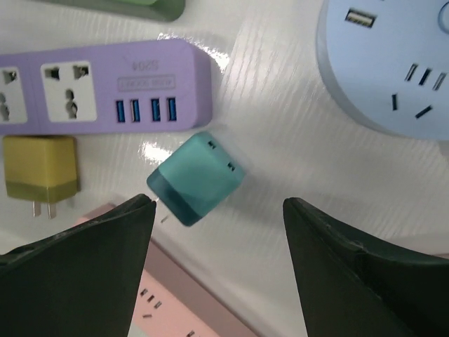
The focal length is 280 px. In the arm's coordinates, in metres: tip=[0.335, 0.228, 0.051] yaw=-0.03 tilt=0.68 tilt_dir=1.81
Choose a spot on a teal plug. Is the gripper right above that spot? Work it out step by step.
Teal plug: at (198, 177)
Going straight down, the gripper lands at: (222, 194)
Gap right in the image ≈ -0.014 m
Gap up in the image ≈ 0.010 m
Image right, in the arm's axes = (cos(yaw), sin(yaw)) = (cos(-0.03), sin(-0.03)) = (1.000, -0.030)
Image up, in the arm's axes = (-sin(yaw), cos(yaw)) = (0.030, 1.000)
Move = gap right × image right + gap up × image up = -0.014 × (1.000, -0.030) + 0.010 × (0.030, 1.000) = (-0.014, 0.010) m
Goal = tip + move = (0.335, 0.228) + (-0.014, 0.010) = (0.321, 0.238) m
Length of the move = √((-0.014)² + 0.010²) = 0.017 m
Lined up (within 0.02 m)? 0.017 < 0.02, so yes
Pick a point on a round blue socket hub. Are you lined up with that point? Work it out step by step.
Round blue socket hub: at (386, 71)
Going straight down, the gripper lands at: (222, 194)
Gap right in the image ≈ 0.078 m
Gap up in the image ≈ 0.067 m
Image right, in the arm's axes = (cos(yaw), sin(yaw)) = (cos(-0.03), sin(-0.03)) = (1.000, -0.030)
Image up, in the arm's axes = (-sin(yaw), cos(yaw)) = (0.030, 1.000)
Move = gap right × image right + gap up × image up = 0.078 × (1.000, -0.030) + 0.067 × (0.030, 1.000) = (0.080, 0.065) m
Goal = tip + move = (0.335, 0.228) + (0.080, 0.065) = (0.415, 0.293) m
Length of the move = √(0.080² + 0.065²) = 0.103 m
Lined up (within 0.02 m)? 0.103 ≥ 0.02, so no
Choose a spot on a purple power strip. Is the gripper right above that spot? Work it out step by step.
Purple power strip: at (105, 88)
Going straight down, the gripper lands at: (222, 194)
Gap right in the image ≈ -0.067 m
Gap up in the image ≈ 0.060 m
Image right, in the arm's axes = (cos(yaw), sin(yaw)) = (cos(-0.03), sin(-0.03)) = (1.000, -0.030)
Image up, in the arm's axes = (-sin(yaw), cos(yaw)) = (0.030, 1.000)
Move = gap right × image right + gap up × image up = -0.067 × (1.000, -0.030) + 0.060 × (0.030, 1.000) = (-0.065, 0.062) m
Goal = tip + move = (0.335, 0.228) + (-0.065, 0.062) = (0.270, 0.290) m
Length of the move = √((-0.065)² + 0.062²) = 0.090 m
Lined up (within 0.02 m)? 0.090 ≥ 0.02, so no
